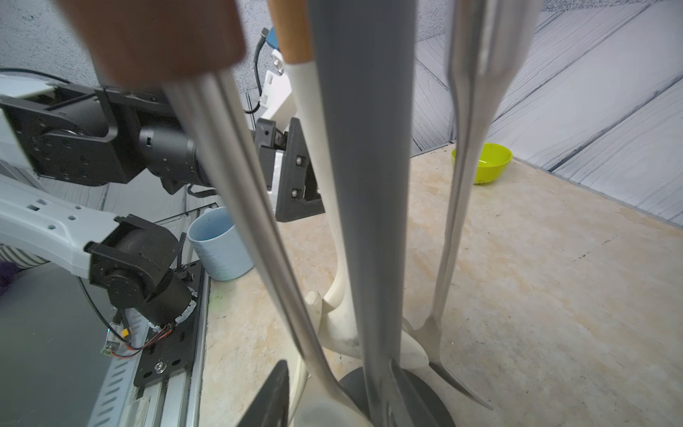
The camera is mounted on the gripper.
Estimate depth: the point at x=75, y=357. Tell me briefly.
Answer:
Roughly 350 mm.
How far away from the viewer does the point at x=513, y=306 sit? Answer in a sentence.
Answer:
It's 304 mm away.
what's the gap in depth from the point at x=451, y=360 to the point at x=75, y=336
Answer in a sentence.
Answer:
It's 107 mm farther away.
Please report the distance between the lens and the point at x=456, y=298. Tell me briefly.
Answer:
Estimated at 324 mm.
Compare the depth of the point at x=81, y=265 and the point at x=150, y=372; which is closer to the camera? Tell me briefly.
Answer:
the point at x=81, y=265
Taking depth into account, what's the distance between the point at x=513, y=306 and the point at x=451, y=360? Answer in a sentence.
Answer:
The distance is about 110 mm.
